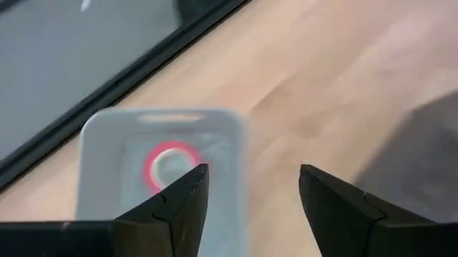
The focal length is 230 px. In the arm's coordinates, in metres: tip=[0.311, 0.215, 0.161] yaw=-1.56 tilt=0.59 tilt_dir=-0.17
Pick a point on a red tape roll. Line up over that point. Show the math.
Red tape roll: at (167, 165)
Spot straight below the gripper: (223, 179)
Error right in the picture ≈ -0.061 m
Error up in the picture ≈ 0.014 m
Picture right, in the arm's axes = (cos(yaw), sin(yaw)) = (cos(-1.56), sin(-1.56)) = (0.011, -1.000)
Picture up, in the arm's axes = (-sin(yaw), cos(yaw)) = (1.000, 0.011)
Move = error right × picture right + error up × picture up = -0.061 × (0.011, -1.000) + 0.014 × (1.000, 0.011) = (0.013, 0.061) m
Goal = tip + move = (0.311, 0.215) + (0.013, 0.061) = (0.324, 0.276) m
Distance to move = √(0.013² + 0.061²) = 0.062 m
Lined up before the move (within 0.02 m)? 0.062 ≥ 0.02, so no
